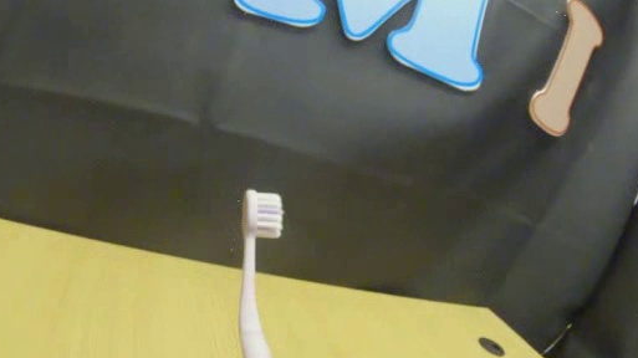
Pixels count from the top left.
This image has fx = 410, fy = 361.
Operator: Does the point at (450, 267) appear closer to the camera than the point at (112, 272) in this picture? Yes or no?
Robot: No.
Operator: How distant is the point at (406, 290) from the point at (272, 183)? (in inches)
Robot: About 13.1 inches.
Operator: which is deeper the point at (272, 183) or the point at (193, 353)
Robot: The point at (272, 183).
